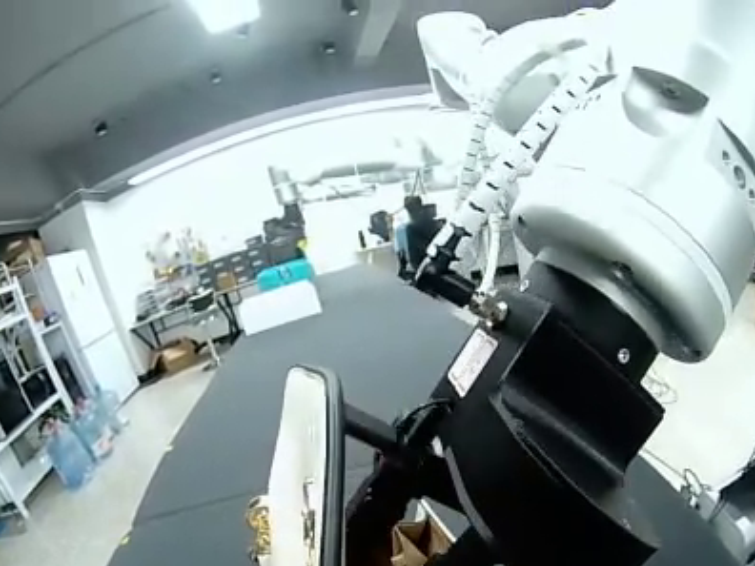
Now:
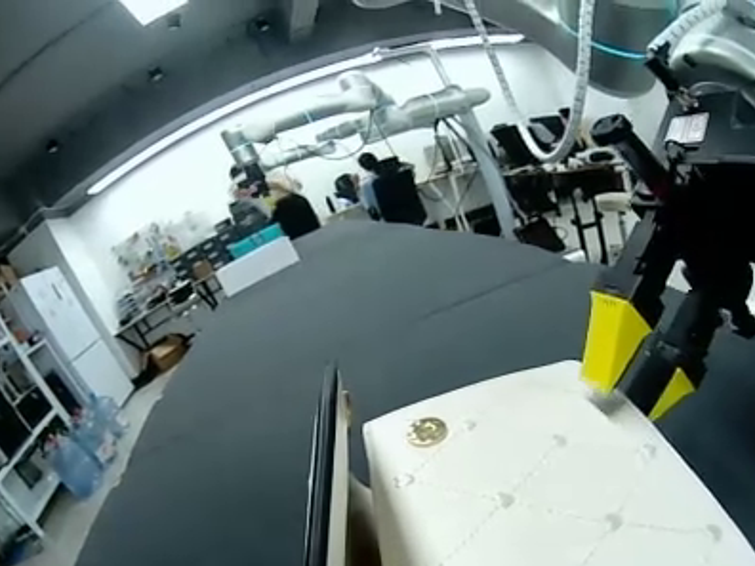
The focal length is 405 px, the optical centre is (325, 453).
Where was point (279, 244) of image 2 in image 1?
[304, 288]
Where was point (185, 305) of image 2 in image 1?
[204, 314]
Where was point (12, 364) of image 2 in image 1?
[25, 341]
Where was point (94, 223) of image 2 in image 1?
[128, 214]
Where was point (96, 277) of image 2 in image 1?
[121, 268]
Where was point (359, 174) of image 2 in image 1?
[395, 214]
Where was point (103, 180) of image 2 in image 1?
[146, 172]
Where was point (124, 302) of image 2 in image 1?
[144, 298]
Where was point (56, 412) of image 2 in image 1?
[59, 397]
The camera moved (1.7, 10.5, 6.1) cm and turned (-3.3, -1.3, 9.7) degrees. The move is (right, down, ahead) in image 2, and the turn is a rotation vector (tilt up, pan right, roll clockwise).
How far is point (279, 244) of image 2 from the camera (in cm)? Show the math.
In image 1: (304, 288)
Lens distortion: too large to triangulate
Estimated depth ≈ 144.0 cm
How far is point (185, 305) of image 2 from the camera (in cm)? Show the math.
In image 1: (204, 314)
Lens distortion: too large to triangulate
Estimated depth ≈ 430.5 cm
